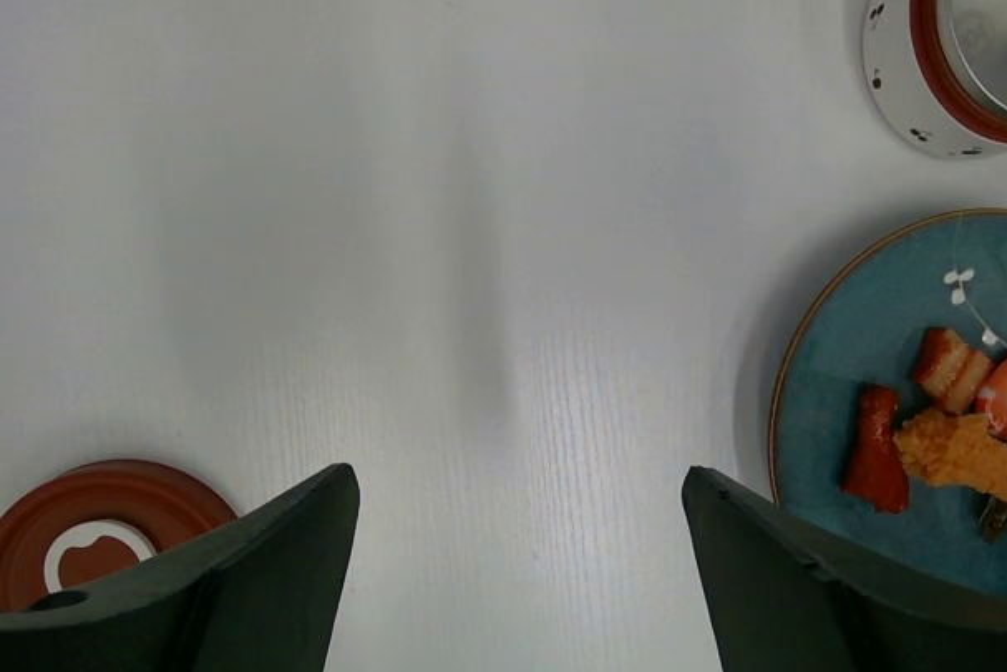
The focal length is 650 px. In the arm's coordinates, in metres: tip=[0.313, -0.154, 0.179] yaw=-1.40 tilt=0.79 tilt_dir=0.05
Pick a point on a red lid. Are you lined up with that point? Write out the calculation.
Red lid: at (150, 496)
Where the gripper would land if it went straight down: (485, 411)
Gap right in the picture: about -0.151 m
Gap up in the picture: about -0.038 m
Picture right, in the arm's axes = (cos(yaw), sin(yaw)) = (cos(-1.40), sin(-1.40)) = (0.170, -0.985)
Picture up, in the arm's axes = (-sin(yaw), cos(yaw)) = (0.985, 0.170)
Move = gap right * picture right + gap up * picture up = -0.151 * (0.170, -0.985) + (-0.038) * (0.985, 0.170) = (-0.063, 0.142) m
New position = tip + move = (0.313, -0.154) + (-0.063, 0.142) = (0.250, -0.012) m
Distance to move = sqrt((-0.063)^2 + 0.142^2) = 0.155 m
Lined up (within 0.02 m)? 0.155 >= 0.02, so no
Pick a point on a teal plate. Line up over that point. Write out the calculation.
Teal plate: at (979, 272)
Where the gripper would land if it went straight down: (485, 411)
Gap right in the picture: about 0.243 m
Gap up in the picture: about 0.072 m
Picture right, in the arm's axes = (cos(yaw), sin(yaw)) = (cos(-1.40), sin(-1.40)) = (0.170, -0.985)
Picture up, in the arm's axes = (-sin(yaw), cos(yaw)) = (0.985, 0.170)
Move = gap right * picture right + gap up * picture up = 0.243 * (0.170, -0.985) + 0.072 * (0.985, 0.170) = (0.112, -0.227) m
New position = tip + move = (0.313, -0.154) + (0.112, -0.227) = (0.425, -0.381) m
Distance to move = sqrt(0.112^2 + (-0.227)^2) = 0.253 m
Lined up already (within 0.02 m)? 0.253 >= 0.02, so no
